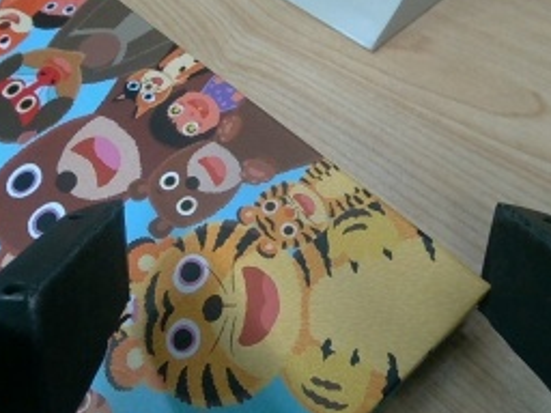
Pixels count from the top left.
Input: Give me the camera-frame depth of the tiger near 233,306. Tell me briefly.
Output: 4.3 in.
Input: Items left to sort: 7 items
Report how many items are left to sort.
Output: There are 7 items left to sort.
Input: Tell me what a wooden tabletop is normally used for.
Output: Putting things on.
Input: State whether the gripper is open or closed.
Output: The gripper is open.
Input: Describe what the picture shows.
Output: A flat, box-like item printed with cartoon tigers, bears and other smiling characters lies on a light wood-grain surface between two dark gripper fingers.
